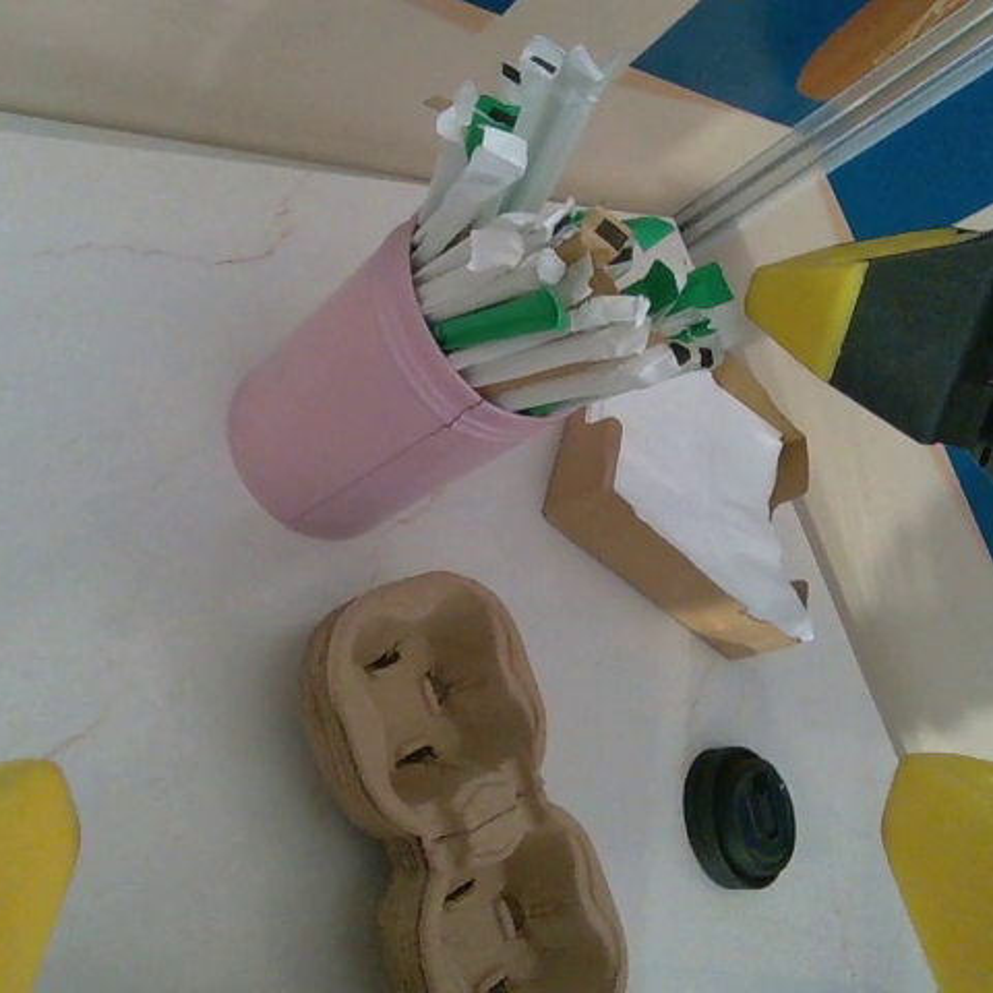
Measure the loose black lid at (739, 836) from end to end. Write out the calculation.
True span ~ 8.6 cm
Opposite edges: (739, 747), (739, 888)
Apparent span = 888 - 747 = 141 px
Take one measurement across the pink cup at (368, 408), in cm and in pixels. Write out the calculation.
True span ~ 9.5 cm
Opposite edges: (305, 321), (430, 493)
Apparent span = sqrt((430 - 305)**2 + (493 - 321)**2) = 213 px
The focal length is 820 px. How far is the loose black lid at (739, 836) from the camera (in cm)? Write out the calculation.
Depth = focal length * true span / apparent span = 820 * 8.6 / 141 = 50.0 cm
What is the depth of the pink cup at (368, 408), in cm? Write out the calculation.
Depth = focal length * true span / apparent span = 820 * 9.5 / 213 = 36.6 cm
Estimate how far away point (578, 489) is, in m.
0.517
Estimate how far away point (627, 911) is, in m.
0.468
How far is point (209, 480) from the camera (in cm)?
39.2
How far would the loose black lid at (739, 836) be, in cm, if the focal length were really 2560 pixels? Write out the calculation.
Depth = focal length * true span / apparent span = 2560 * 8.6 / 141 = 156.1 cm
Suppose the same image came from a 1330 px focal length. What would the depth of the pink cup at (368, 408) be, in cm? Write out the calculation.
Depth = focal length * true span / apparent span = 1330 * 9.5 / 213 = 59.3 cm
